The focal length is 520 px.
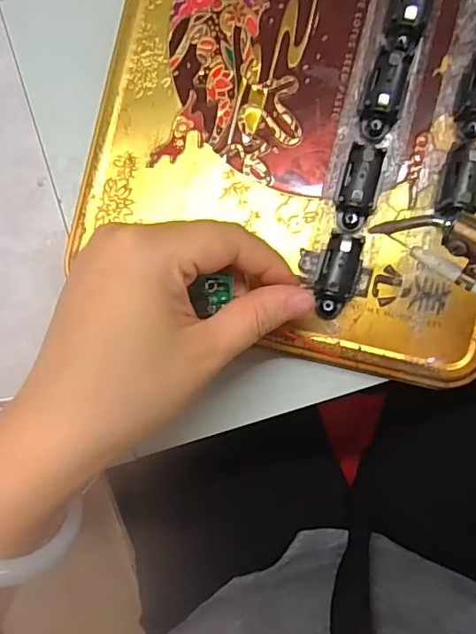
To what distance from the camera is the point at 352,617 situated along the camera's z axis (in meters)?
0.317

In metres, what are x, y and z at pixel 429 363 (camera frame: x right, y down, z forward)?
(0.082, 0.020, 0.222)

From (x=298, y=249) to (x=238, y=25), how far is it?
104mm

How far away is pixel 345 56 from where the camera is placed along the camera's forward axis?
23.0 centimetres

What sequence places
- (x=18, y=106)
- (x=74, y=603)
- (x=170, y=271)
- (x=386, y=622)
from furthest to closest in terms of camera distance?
(x=74, y=603) → (x=386, y=622) → (x=18, y=106) → (x=170, y=271)

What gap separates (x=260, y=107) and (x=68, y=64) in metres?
0.106

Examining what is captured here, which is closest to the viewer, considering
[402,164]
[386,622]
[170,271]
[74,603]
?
[170,271]

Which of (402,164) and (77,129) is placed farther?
(77,129)

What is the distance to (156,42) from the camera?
0.241m

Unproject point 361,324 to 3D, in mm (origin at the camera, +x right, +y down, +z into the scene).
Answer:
(53, 3, 226)

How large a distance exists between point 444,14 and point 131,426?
0.215m

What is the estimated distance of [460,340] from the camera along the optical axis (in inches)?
8.74

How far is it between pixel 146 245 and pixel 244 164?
0.084 m

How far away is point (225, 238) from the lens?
18.4 cm

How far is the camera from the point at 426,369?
22.3 cm

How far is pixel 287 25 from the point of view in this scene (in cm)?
23.4

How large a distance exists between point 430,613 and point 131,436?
25.9 centimetres

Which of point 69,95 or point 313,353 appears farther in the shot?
point 69,95

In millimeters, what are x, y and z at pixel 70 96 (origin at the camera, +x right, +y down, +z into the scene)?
(-84, -110, 265)

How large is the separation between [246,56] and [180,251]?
0.375 feet

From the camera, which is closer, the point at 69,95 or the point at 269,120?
the point at 269,120

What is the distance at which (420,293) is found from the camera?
22.3 centimetres

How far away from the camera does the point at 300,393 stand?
248mm
